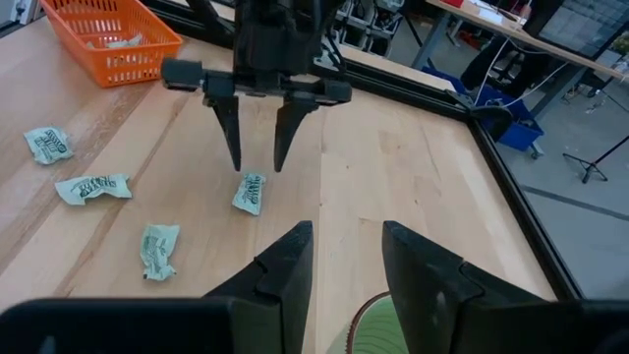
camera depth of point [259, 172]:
369 millimetres.
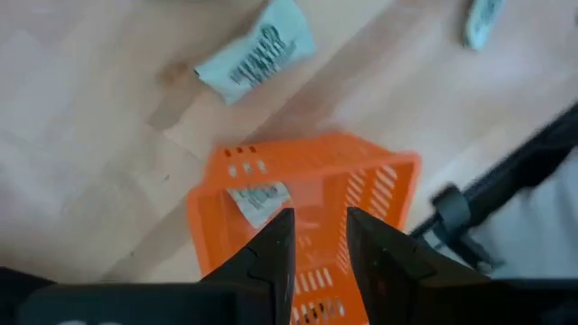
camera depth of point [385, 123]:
197 millimetres.
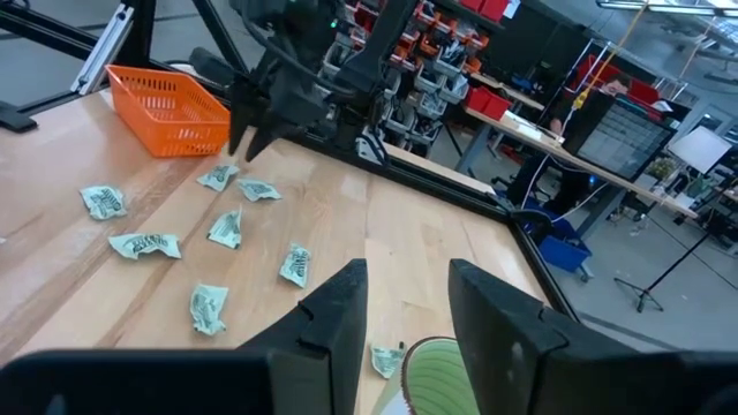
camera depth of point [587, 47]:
4014 millimetres.
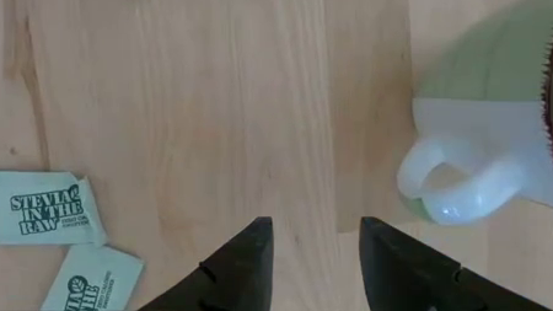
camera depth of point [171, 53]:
192 millimetres.
